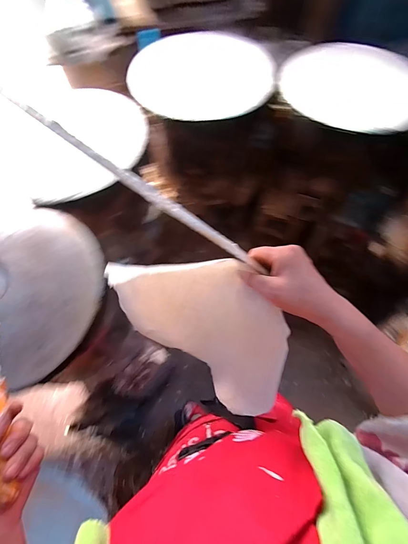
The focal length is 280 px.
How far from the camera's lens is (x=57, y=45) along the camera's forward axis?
81.1 centimetres

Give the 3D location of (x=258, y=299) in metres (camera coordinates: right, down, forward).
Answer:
(0.069, 0.035, 0.360)

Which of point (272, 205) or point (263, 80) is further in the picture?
point (272, 205)

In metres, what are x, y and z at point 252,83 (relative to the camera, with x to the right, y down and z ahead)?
(0.131, -0.512, 0.769)

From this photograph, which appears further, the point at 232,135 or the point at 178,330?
the point at 232,135

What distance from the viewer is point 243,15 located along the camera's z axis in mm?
933

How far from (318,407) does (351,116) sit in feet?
3.187

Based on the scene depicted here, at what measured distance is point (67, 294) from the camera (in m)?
0.527

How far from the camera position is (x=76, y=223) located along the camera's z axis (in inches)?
22.71

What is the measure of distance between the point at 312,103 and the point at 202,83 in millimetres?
299

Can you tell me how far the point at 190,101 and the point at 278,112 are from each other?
0.835ft

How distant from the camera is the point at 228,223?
115.2cm

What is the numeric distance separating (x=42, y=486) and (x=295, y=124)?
1.049 meters

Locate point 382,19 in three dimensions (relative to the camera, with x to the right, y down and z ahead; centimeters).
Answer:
(56.1, -79.7, 89.3)

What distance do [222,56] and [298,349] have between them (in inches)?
40.31

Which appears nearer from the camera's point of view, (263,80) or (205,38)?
(263,80)

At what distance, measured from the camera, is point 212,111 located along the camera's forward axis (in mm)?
737

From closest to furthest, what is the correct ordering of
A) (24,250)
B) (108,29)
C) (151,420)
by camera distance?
(24,250), (108,29), (151,420)

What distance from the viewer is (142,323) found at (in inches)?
21.01

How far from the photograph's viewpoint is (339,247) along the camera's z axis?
1.058 meters

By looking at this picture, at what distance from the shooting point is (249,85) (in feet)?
2.521

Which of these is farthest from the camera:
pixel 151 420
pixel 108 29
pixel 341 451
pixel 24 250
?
pixel 151 420

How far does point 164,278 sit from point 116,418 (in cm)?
79.5
